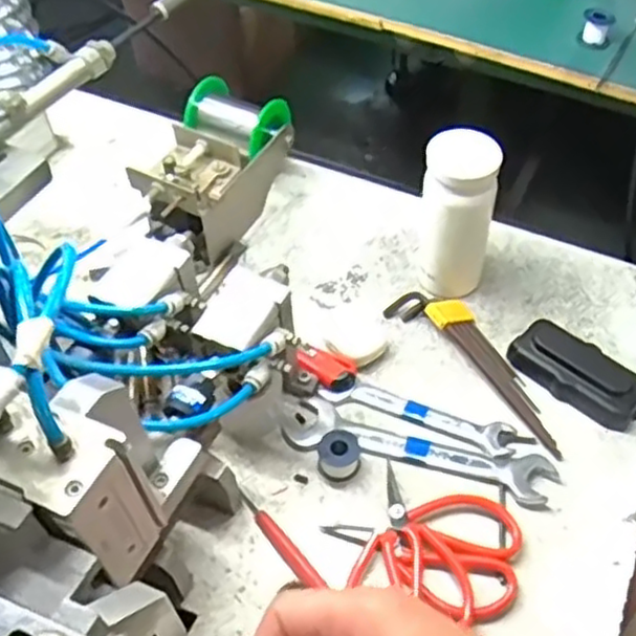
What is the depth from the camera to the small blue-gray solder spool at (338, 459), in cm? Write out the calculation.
Edges: (338, 429), (338, 483)
Actual size across the line of sight ≈ 3.8 cm
Size in pixels = 483 - 429 = 54 px
Focal length ≈ 730 px
Depth = focal length × actual size / size in pixels = 730 × 3.8 / 54 = 51.4 cm
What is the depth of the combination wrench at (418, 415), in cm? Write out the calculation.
Edges: (336, 380), (532, 443)
Actual size across the line of sight ≈ 15.6 cm
Size in pixels = √((532 - 336)² + (443 - 380)²) = 206 px
Depth = focal length × actual size / size in pixels = 730 × 15.6 / 206 = 55.3 cm
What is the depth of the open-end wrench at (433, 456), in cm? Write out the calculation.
Edges: (280, 412), (561, 483)
Actual size across the line of sight ≈ 21.2 cm
Size in pixels = √((561 - 280)² + (483 - 412)²) = 290 px
Depth = focal length × actual size / size in pixels = 730 × 21.2 / 290 = 53.4 cm
